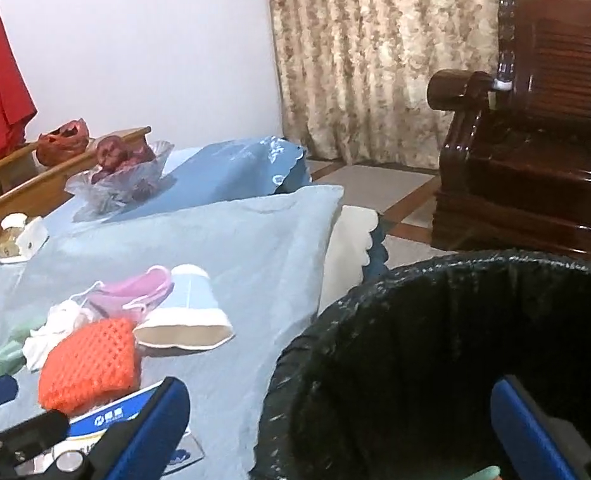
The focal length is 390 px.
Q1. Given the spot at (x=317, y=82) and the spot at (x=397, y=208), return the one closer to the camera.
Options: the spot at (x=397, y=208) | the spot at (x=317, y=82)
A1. the spot at (x=397, y=208)

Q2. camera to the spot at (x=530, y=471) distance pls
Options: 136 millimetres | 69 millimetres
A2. 69 millimetres

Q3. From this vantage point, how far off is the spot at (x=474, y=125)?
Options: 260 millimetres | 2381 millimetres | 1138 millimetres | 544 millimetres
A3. 1138 millimetres

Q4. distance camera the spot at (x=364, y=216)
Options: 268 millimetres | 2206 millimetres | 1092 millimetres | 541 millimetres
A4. 541 millimetres

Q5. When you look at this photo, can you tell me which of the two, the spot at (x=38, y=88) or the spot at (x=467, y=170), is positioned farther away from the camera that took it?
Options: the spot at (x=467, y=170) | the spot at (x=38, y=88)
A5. the spot at (x=38, y=88)

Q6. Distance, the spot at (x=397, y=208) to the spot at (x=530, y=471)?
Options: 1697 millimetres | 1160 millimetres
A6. 1697 millimetres

